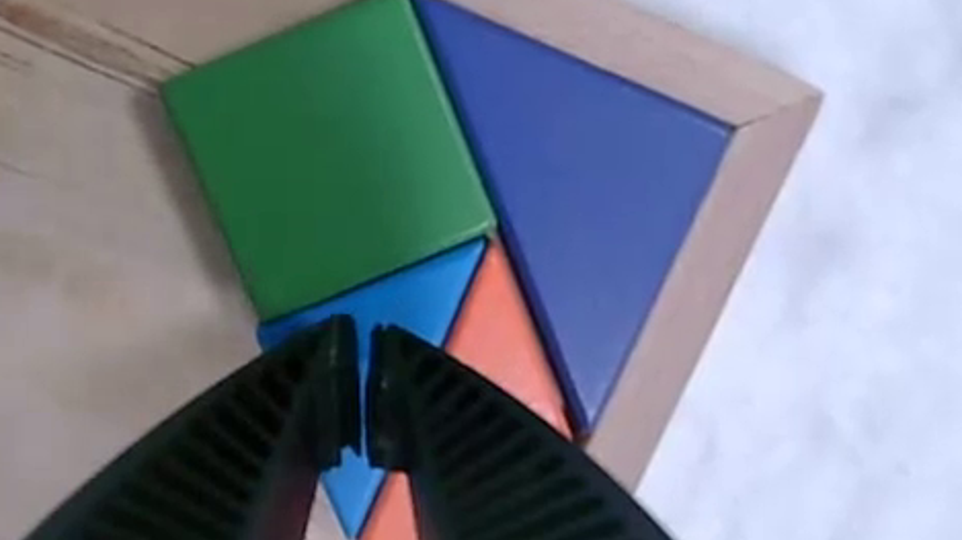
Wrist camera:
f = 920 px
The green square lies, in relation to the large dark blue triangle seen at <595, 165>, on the left side of it in the image.
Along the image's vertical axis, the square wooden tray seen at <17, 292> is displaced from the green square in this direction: down.
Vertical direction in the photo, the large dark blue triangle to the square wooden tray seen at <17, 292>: down.
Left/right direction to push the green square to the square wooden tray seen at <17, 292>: left.
